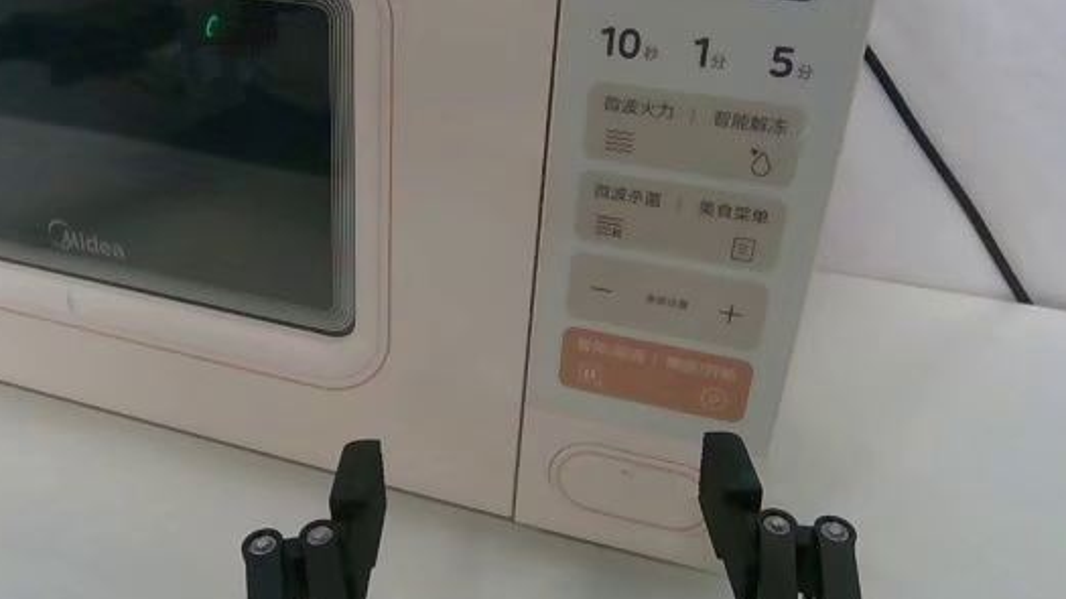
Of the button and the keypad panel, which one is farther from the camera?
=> The button
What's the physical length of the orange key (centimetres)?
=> 5.8 cm
